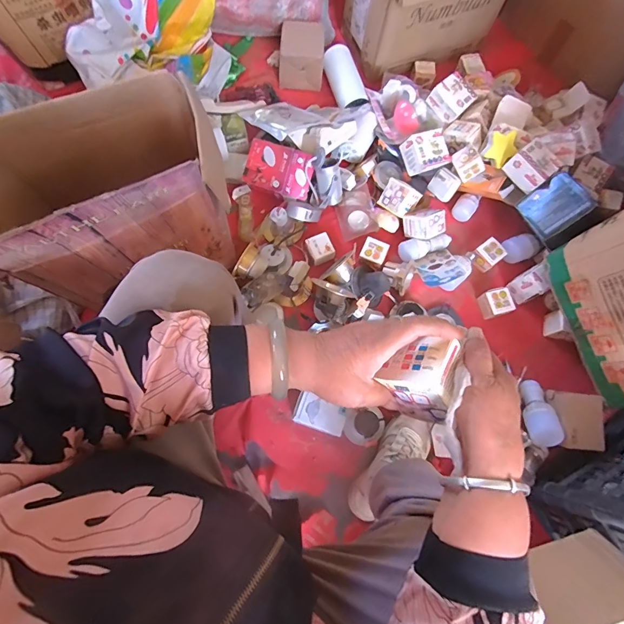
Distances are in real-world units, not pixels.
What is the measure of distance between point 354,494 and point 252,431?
23.8cm

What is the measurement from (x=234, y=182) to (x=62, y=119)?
0.38m

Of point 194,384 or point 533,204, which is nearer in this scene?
point 194,384

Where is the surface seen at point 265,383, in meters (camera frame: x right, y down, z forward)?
(-0.041, 0.062, 0.334)

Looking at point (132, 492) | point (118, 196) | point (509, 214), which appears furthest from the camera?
point (509, 214)

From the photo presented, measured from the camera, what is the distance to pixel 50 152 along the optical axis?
2.058ft

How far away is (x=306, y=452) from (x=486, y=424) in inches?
22.09

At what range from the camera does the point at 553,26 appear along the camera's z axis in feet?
3.51

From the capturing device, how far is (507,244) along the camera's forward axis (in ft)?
2.95

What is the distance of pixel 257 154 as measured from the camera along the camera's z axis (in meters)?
0.89

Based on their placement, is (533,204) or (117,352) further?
(533,204)

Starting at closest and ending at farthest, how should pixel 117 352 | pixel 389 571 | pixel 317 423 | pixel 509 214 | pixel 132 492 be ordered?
pixel 132 492 → pixel 117 352 → pixel 389 571 → pixel 317 423 → pixel 509 214

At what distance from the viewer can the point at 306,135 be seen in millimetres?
876

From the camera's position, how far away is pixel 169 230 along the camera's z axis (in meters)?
0.60

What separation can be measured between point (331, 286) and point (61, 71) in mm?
851

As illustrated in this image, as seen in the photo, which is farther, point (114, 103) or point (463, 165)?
point (463, 165)

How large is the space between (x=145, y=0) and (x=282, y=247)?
679 millimetres

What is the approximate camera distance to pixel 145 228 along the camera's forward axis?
55.2 centimetres

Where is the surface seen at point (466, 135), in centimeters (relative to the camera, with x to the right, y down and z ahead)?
(35.5, -40.6, 88.1)

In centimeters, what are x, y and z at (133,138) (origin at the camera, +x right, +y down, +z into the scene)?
(-31.2, -30.3, 67.0)

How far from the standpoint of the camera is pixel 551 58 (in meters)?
1.10

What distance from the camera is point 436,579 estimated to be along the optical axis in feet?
0.95

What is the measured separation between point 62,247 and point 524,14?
53.08 inches
